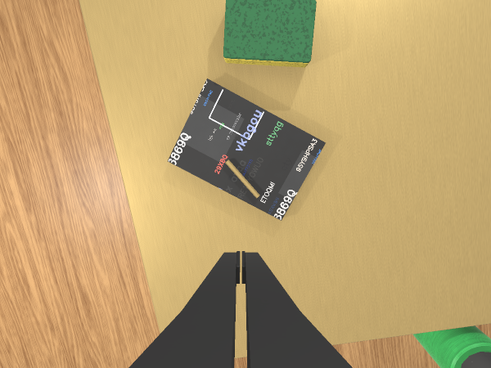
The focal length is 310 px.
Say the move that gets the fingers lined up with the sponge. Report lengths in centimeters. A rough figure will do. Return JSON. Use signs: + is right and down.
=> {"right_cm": 3, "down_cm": -17}
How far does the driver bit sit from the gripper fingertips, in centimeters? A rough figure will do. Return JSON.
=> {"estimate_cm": 29}
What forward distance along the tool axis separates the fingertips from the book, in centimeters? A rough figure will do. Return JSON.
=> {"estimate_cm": 30}
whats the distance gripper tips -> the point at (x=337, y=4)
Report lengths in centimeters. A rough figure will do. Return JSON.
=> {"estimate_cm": 40}
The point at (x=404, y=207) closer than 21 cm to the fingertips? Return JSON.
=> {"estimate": false}
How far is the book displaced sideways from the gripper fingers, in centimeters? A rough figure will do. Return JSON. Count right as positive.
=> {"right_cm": 1}
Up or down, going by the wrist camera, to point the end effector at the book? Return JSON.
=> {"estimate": "up"}
